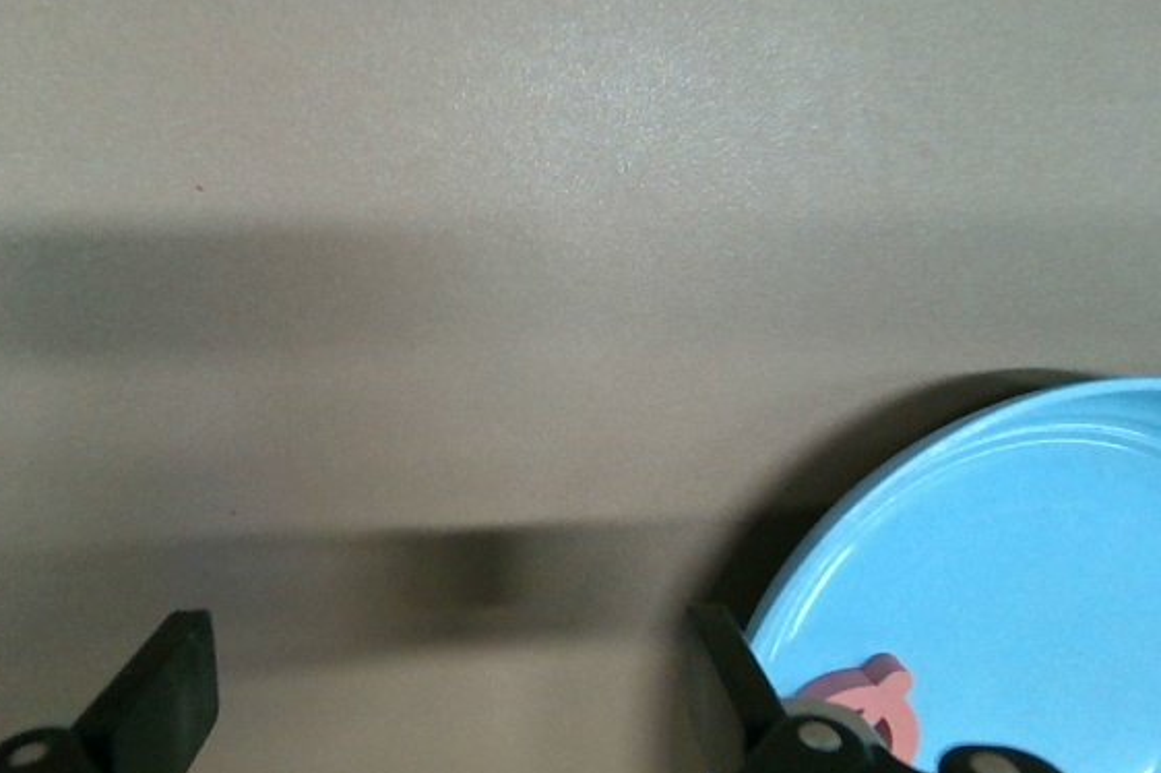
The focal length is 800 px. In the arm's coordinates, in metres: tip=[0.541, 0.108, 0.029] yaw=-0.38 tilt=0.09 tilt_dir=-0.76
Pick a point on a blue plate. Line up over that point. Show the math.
Blue plate: at (992, 561)
Spot straight below the gripper: (447, 551)
Gap right in the image: about 0.143 m
Gap up in the image: about -0.010 m
Image right, in the arm's axes = (cos(yaw), sin(yaw)) = (cos(-0.38), sin(-0.38)) = (0.929, -0.371)
Image up, in the arm's axes = (-sin(yaw), cos(yaw)) = (0.371, 0.929)
Move = gap right * image right + gap up * image up = 0.143 * (0.929, -0.371) + (-0.010) * (0.371, 0.929) = (0.129, -0.062) m
Target = tip + move = (0.541, 0.108) + (0.129, -0.062) = (0.670, 0.046) m
Distance to move = sqrt(0.129^2 + (-0.062)^2) = 0.143 m
Already lined up (within 0.02 m)? 0.143 >= 0.02, so no
